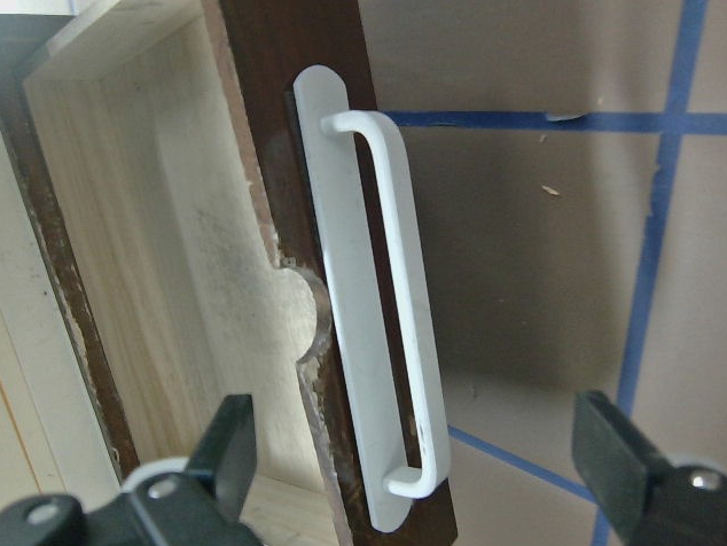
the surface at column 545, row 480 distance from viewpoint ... 370 millimetres
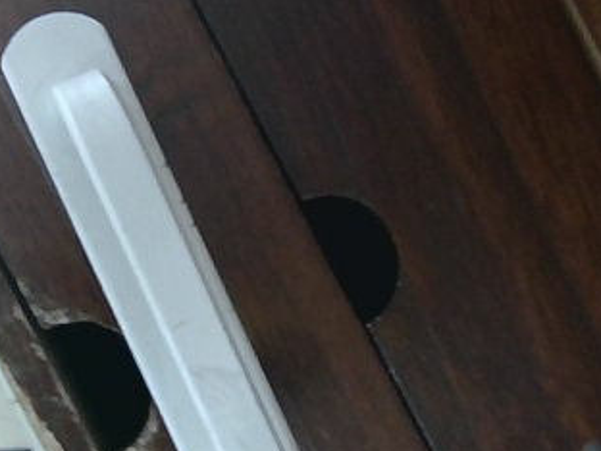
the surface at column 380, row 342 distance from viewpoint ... 257 millimetres
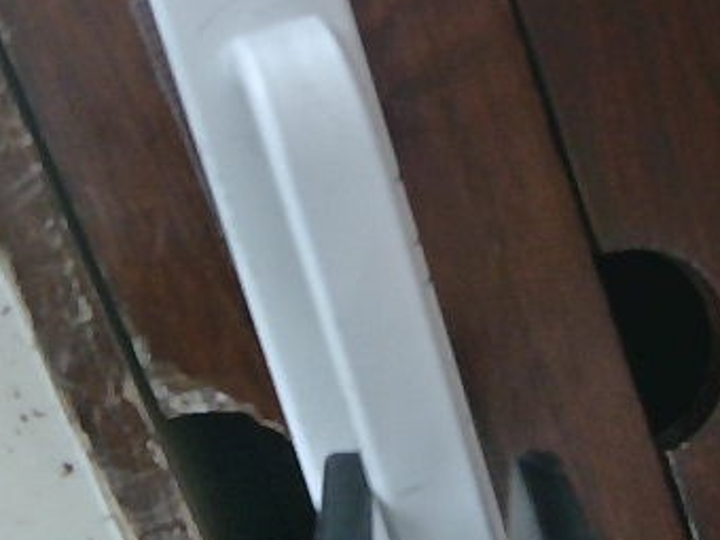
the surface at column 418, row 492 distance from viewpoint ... 142 millimetres
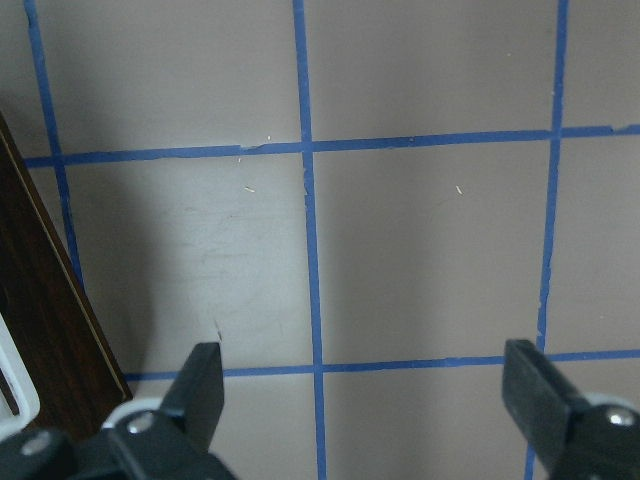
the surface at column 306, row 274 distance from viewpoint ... 476 millimetres
